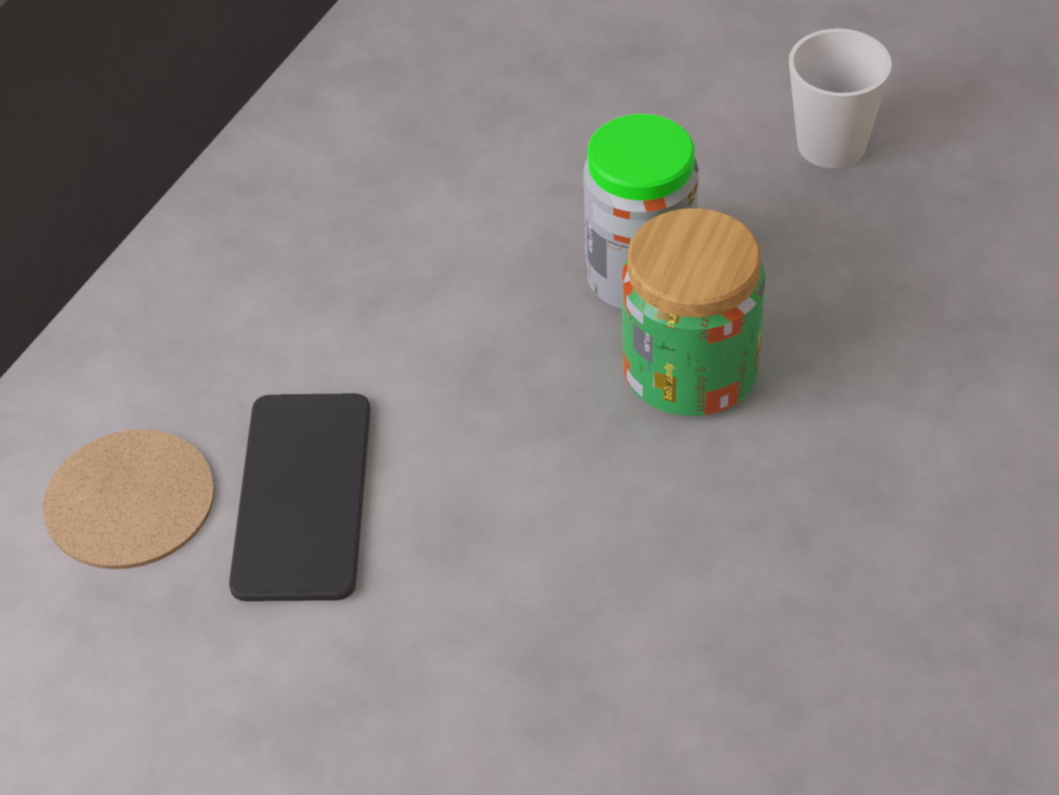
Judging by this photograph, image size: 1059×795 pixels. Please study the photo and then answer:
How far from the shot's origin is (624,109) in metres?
1.457

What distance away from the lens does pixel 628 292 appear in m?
1.223

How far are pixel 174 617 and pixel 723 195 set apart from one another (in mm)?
479

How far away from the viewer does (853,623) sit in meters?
1.170

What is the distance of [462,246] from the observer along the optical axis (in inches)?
54.18

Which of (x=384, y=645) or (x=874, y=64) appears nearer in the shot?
(x=384, y=645)

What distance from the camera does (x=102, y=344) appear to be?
133.1 centimetres

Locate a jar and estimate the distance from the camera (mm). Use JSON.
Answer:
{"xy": [632, 190], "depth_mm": 1245}

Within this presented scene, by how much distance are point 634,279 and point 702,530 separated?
0.155m

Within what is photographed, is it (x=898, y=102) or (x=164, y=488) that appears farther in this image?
(x=898, y=102)

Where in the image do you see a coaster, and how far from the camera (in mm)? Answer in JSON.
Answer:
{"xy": [128, 499], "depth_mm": 1243}

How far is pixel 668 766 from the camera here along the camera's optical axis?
1.115m

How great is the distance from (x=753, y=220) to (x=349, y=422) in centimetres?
31.7

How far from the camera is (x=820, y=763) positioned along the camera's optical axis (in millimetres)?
1112

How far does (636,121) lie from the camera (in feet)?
4.190

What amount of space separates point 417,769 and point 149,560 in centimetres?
21.8

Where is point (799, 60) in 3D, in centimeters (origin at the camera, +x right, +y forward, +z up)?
(18.3, 138.6, 22.9)

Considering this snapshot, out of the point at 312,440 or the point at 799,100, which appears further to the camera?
the point at 799,100

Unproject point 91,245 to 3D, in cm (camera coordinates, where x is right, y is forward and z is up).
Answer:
(-33.1, 153.8, 11.5)
